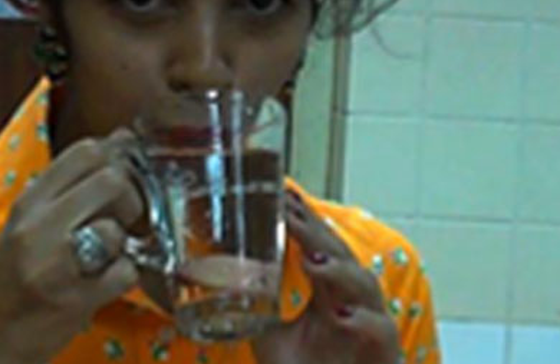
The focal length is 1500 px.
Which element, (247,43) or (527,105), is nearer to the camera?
(247,43)

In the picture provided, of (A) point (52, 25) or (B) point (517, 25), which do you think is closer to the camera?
(A) point (52, 25)

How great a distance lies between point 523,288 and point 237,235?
150 centimetres

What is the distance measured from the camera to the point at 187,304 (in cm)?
83

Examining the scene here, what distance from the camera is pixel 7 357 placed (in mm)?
784

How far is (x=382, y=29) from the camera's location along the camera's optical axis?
7.33ft

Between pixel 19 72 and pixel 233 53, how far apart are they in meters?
1.45

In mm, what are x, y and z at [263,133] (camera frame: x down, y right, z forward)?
(-28, -10, 867)

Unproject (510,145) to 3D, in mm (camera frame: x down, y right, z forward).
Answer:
(-55, 345, 2276)

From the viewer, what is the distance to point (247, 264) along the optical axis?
33.5 inches

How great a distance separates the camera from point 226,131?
0.84m

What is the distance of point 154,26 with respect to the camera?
0.89 meters

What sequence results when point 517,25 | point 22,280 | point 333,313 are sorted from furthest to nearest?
point 517,25 → point 333,313 → point 22,280

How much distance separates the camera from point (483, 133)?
2270mm

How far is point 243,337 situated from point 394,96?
143 cm

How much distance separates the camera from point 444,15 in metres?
2.25

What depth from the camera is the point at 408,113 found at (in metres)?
2.26

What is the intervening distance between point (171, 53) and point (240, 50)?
0.14 ft

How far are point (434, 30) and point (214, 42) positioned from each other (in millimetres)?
1399

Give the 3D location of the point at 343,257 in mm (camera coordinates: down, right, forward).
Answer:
(46, 39, 912)

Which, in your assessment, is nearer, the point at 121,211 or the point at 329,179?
the point at 121,211

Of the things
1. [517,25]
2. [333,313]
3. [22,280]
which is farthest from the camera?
[517,25]

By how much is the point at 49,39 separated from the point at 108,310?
178 mm
